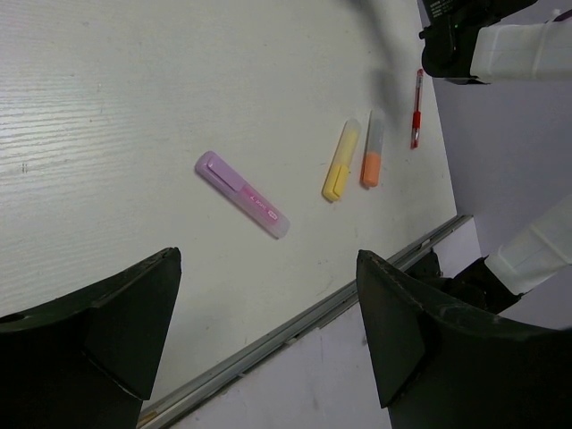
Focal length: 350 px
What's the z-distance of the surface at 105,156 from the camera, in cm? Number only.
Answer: 27.0
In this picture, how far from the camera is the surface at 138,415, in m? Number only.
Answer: 0.108
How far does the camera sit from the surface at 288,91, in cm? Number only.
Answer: 40.0
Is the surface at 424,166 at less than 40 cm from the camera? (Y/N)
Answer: N
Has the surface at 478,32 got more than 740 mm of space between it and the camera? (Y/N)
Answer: N
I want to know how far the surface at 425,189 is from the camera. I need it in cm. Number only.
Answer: 59.7
